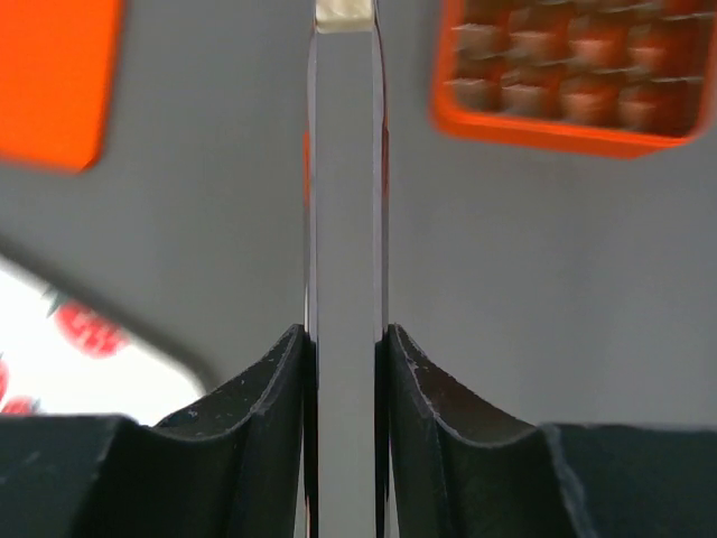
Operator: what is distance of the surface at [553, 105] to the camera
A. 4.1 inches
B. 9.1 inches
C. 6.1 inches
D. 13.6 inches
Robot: D. 13.6 inches
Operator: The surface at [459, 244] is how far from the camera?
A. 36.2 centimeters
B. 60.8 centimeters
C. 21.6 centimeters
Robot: A. 36.2 centimeters
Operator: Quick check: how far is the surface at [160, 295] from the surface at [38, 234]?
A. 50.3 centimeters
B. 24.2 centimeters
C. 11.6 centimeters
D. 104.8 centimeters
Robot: C. 11.6 centimeters
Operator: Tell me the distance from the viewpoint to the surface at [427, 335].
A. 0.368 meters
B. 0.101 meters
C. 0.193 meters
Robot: A. 0.368 meters
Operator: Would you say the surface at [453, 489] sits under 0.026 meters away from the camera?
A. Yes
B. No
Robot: B. No
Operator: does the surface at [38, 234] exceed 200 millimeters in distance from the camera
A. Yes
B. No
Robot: A. Yes
